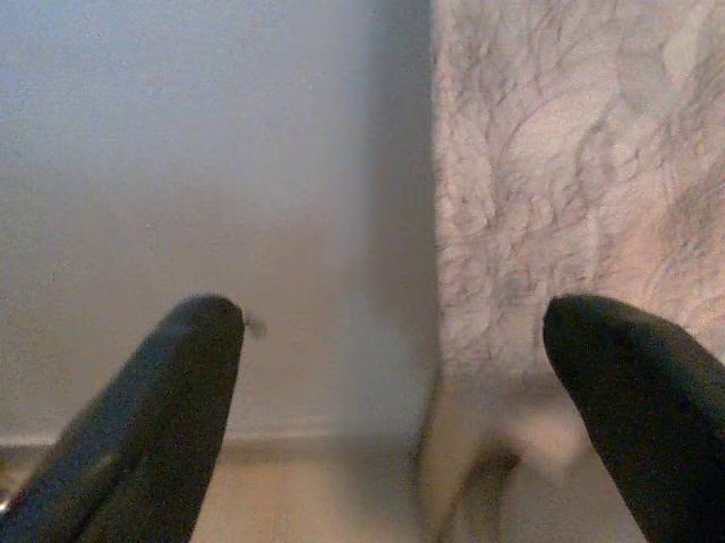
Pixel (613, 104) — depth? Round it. 6 inches
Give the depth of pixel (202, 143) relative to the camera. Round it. 16 inches
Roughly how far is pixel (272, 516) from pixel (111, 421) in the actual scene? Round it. 32 inches
